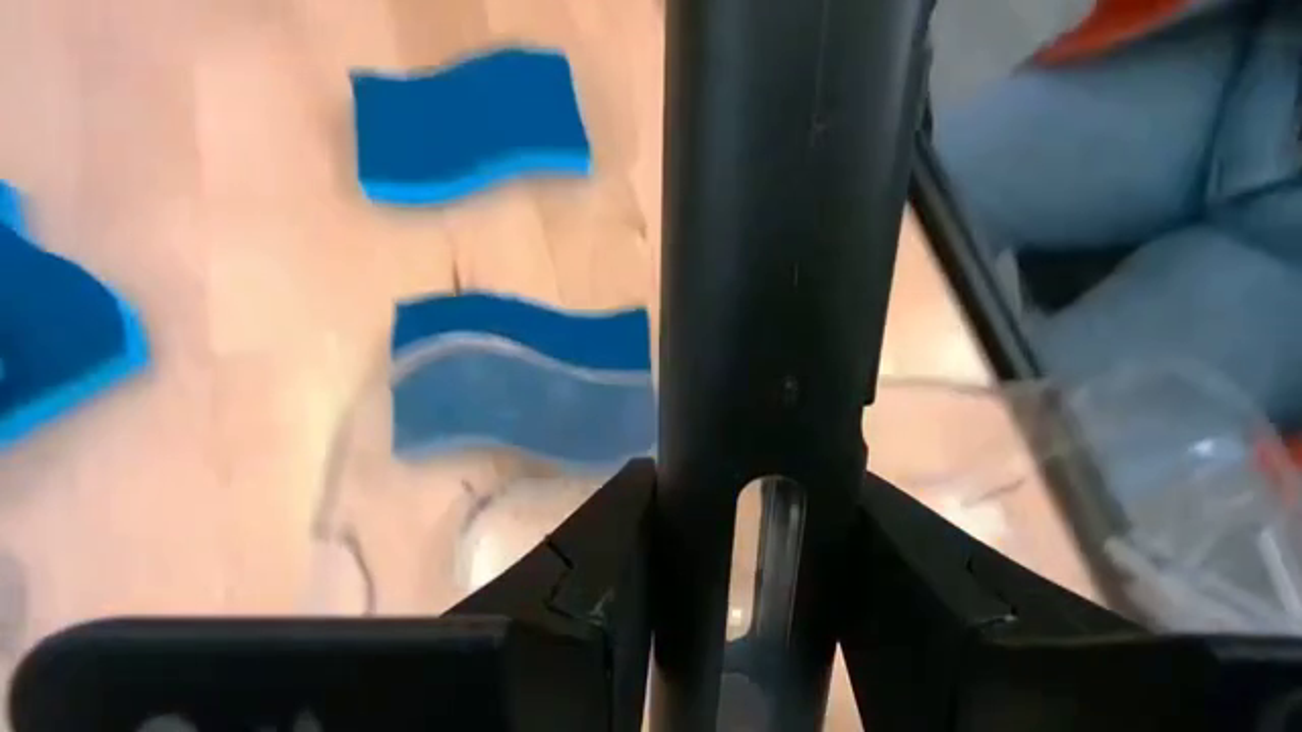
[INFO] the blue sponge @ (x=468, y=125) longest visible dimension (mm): 103
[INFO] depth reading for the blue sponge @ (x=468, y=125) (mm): 304
